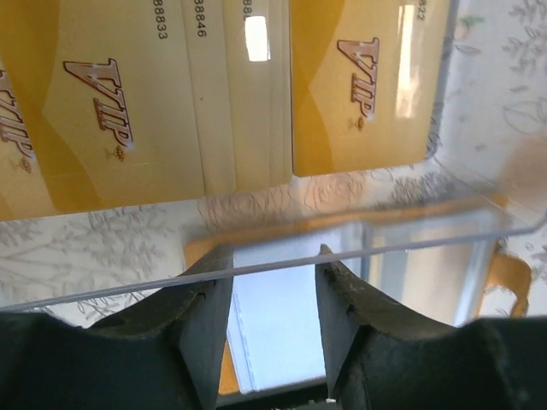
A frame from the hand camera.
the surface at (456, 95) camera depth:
156 millimeters.
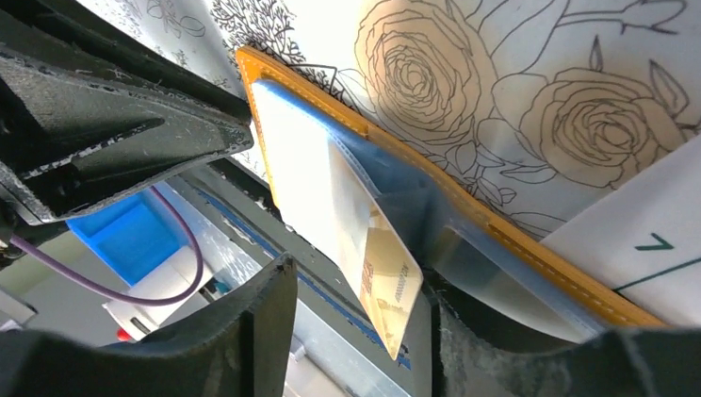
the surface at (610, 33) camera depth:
65 millimeters.
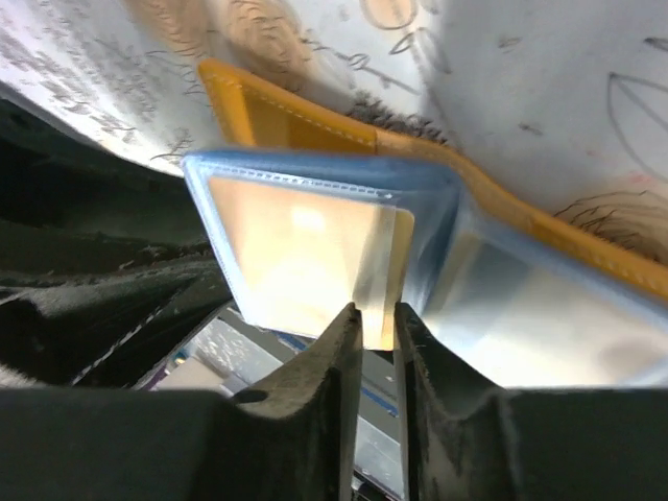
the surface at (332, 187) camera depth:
113 millimeters.
